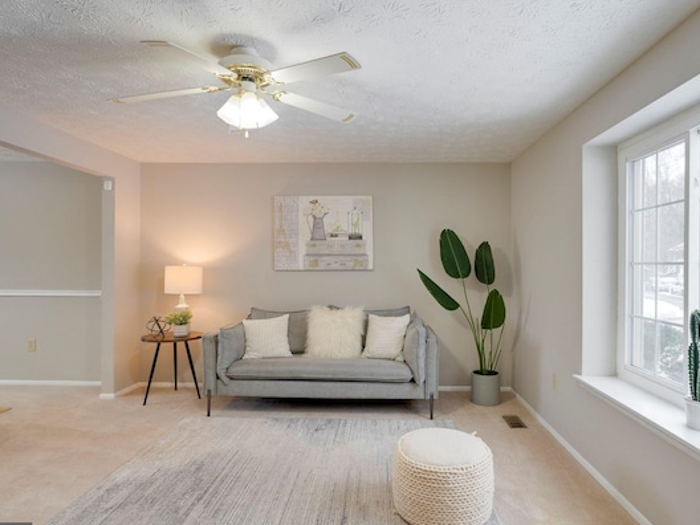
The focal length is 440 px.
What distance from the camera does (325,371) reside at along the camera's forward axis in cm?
359

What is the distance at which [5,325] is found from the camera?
4663mm

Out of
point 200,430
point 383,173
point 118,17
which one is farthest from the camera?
point 383,173

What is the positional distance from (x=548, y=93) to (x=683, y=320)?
1.49 m

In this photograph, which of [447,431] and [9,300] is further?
[9,300]

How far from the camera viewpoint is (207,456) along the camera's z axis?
9.38ft

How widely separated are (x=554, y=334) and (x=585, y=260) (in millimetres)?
765

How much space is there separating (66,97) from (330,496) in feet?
9.62

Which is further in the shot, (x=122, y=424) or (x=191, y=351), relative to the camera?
(x=191, y=351)

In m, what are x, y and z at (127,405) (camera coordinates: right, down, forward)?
(-2.00, 1.29, 3.97)

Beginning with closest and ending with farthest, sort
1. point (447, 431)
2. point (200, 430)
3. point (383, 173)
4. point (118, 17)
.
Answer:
point (118, 17) → point (447, 431) → point (200, 430) → point (383, 173)

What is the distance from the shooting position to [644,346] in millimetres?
2488

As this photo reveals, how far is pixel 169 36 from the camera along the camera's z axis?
2082mm

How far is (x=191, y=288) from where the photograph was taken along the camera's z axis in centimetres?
424

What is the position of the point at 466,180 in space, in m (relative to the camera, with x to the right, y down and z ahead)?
(1.19, -0.83, 4.44)

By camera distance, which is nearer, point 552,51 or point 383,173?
point 552,51

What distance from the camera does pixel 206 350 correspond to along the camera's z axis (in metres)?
3.65

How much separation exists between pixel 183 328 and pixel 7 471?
5.38ft

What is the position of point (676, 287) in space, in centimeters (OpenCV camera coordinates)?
(169, 13, 219)

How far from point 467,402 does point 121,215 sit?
376 cm

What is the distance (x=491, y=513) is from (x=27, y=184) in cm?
522

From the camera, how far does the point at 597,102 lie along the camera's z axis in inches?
102

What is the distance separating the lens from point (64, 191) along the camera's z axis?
15.3 ft
